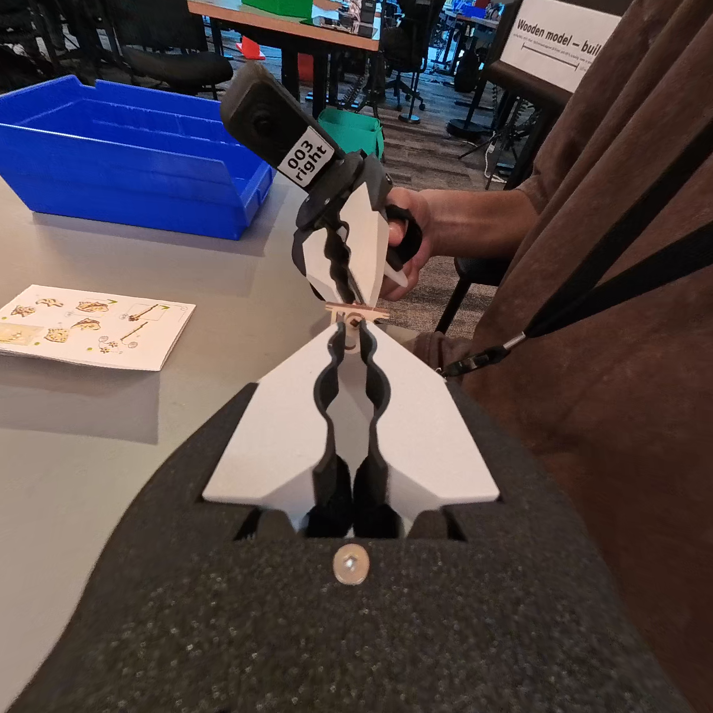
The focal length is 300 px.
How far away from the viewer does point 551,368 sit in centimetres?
22.4

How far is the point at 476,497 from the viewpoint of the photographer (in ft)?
0.210

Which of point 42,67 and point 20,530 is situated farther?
point 42,67

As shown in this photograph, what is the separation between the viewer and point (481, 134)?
310.7 centimetres

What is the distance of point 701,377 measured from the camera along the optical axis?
0.146 meters

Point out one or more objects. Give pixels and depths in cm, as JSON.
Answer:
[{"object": "grey table", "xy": [77, 443], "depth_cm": 22.4}, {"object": "flat wooden strip", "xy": [357, 310], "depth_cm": 15.2}, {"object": "blue bin", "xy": [135, 154], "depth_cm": 32.0}, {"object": "instruction sheet", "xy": [92, 328], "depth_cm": 28.6}]

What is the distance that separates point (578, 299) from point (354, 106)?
12.651 feet

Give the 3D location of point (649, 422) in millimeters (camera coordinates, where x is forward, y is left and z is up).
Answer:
(163, -159, -36)

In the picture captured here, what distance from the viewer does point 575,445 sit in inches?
7.85

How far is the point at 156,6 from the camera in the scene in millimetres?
1660

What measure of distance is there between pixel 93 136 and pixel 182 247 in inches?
11.41

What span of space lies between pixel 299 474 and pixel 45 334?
34.5cm

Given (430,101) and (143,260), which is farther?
(430,101)

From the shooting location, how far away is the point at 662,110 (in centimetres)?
17.9

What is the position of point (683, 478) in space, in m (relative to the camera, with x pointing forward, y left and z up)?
(0.146, -0.159, -0.059)

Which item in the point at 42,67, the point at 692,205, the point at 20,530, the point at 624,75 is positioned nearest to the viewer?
the point at 692,205

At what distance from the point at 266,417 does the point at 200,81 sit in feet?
8.010

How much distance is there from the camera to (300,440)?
7.6 centimetres
